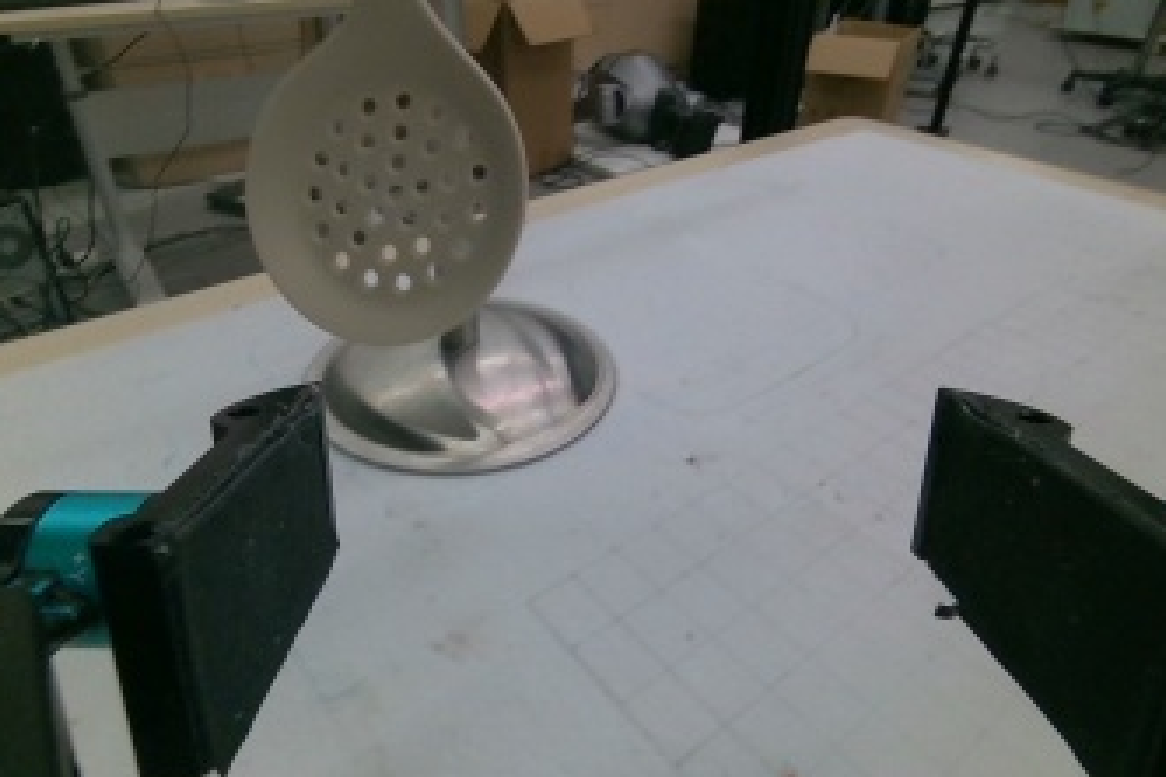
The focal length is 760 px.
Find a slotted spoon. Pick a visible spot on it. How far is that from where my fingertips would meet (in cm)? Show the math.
Where the fingertips would meet: pixel (614, 442), depth ≈ 11.4 cm
Slotted spoon: pixel (386, 176), depth ≈ 25.0 cm
Forward = object depth - fingertip depth = 25.0 - 11.4 = 13.6 cm
Right of the fingertips ≈ -6.3 cm
Down from the fingertips ≈ -7.8 cm
Total distance = √(forward² + right² + down²) = √(13.6² + (-6.3)² + (-7.8)²) = 16.9 cm
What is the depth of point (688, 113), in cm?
248.8
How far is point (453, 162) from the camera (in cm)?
24.9
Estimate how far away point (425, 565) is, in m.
0.271
